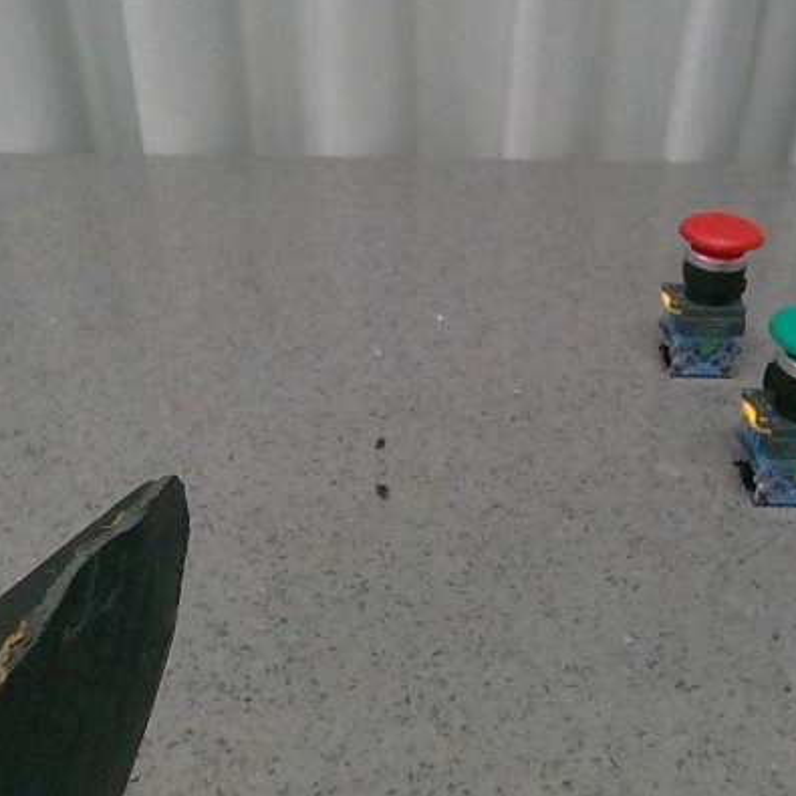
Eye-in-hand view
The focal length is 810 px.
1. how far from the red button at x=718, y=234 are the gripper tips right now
Estimated at 30 centimeters.
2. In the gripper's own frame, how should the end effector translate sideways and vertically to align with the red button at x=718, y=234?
Move the gripper 12 centimeters right and 8 centimeters down.
